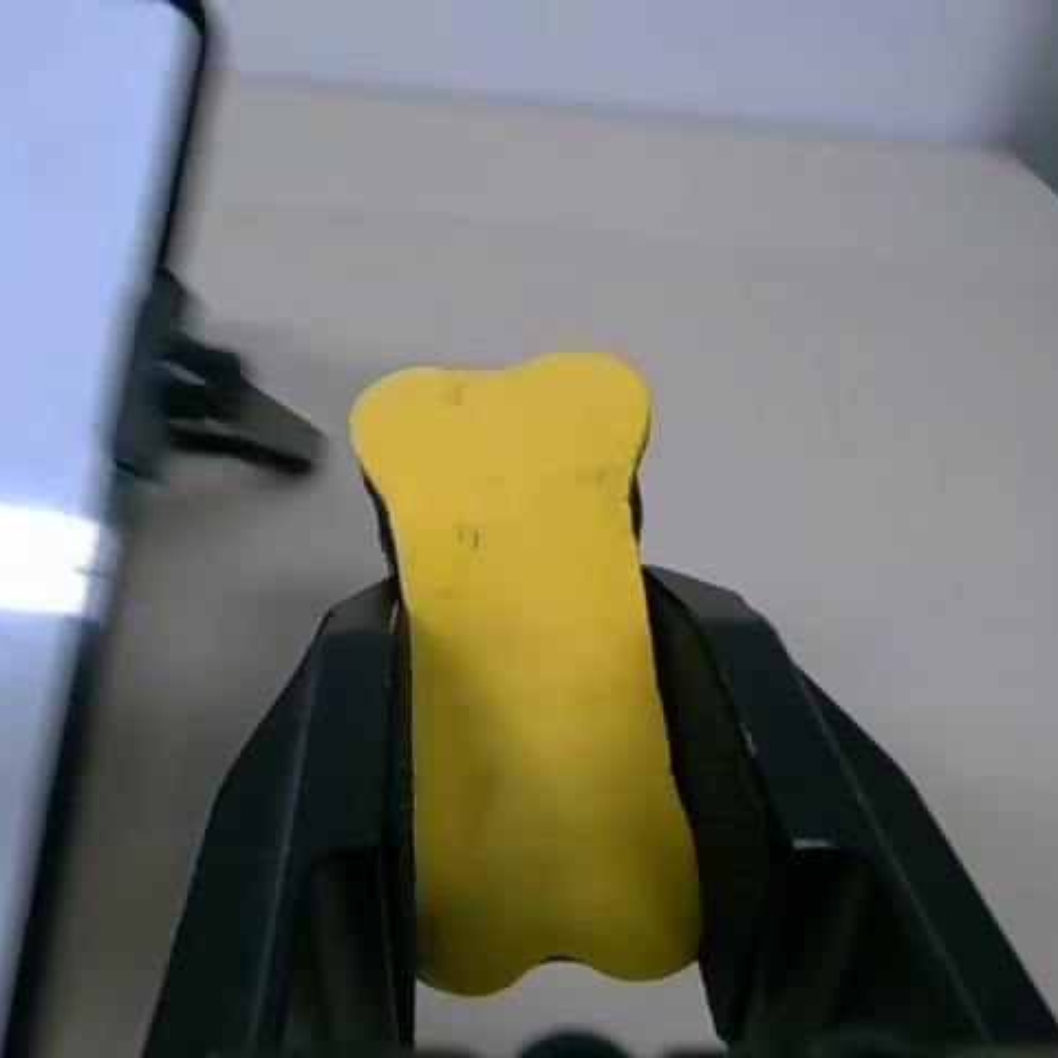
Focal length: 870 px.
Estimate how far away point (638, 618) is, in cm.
8.6
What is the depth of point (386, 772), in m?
0.066
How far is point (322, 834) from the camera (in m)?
0.061
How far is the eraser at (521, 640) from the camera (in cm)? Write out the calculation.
Actual span ≈ 6.3 cm
Opposite edges: (494, 371), (555, 959)
Span in the image = √((555 − 494)² + (959 − 371)²) = 591 px
Depth = focal length × actual span / span in the image = 870 × 6.3 / 591 = 9.3 cm
